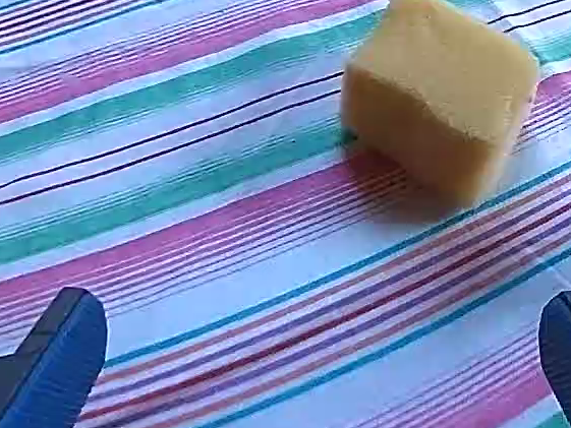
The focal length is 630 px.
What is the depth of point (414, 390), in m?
0.182
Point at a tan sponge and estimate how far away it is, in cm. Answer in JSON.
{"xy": [435, 92], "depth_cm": 21.0}
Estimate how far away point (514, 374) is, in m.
0.186
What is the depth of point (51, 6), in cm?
27.4
